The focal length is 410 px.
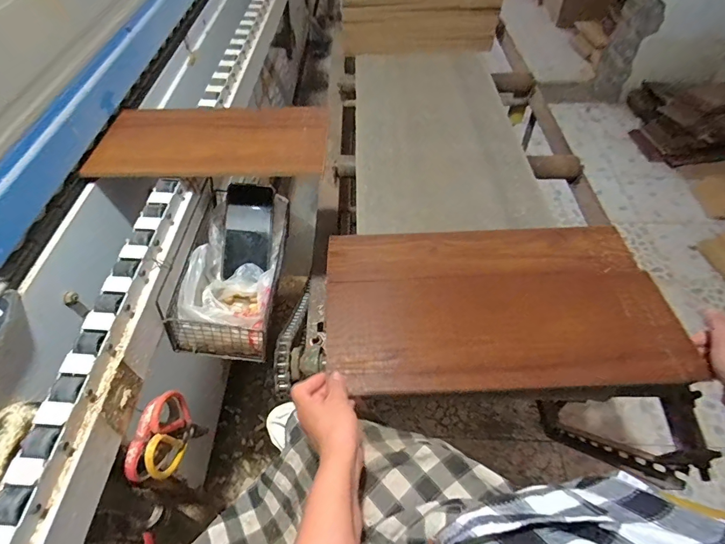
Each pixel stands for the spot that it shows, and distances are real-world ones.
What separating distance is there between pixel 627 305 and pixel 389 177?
1.727ft

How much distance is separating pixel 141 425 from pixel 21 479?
14.2 cm

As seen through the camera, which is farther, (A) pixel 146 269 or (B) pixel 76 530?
(A) pixel 146 269

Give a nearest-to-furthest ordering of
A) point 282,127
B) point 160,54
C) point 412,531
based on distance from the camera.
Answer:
point 412,531
point 282,127
point 160,54

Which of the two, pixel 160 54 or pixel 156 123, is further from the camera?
pixel 160 54

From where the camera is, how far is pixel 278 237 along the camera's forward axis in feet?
2.187

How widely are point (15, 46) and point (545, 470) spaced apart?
154.7 centimetres

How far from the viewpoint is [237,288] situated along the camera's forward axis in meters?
0.635

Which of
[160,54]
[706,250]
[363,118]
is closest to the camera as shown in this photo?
[160,54]

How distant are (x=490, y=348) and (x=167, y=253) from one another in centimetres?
45.0

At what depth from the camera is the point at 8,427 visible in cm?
42.8

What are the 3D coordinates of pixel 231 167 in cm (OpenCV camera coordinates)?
(-19.0, -15.0, 57.4)

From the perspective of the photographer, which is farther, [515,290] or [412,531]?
[515,290]

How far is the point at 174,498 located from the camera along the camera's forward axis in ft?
3.560

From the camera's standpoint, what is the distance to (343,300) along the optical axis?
0.605 meters

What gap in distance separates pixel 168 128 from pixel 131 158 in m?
0.093

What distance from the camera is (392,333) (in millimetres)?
567

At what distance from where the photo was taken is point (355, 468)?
41.2 centimetres

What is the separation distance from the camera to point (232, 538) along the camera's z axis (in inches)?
21.71

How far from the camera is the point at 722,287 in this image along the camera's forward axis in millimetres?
1967

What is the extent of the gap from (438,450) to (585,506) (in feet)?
0.806

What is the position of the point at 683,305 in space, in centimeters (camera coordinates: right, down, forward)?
(140.4, 14.4, 189.2)

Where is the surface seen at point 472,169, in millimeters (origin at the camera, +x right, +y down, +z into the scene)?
(251, -236, 959)
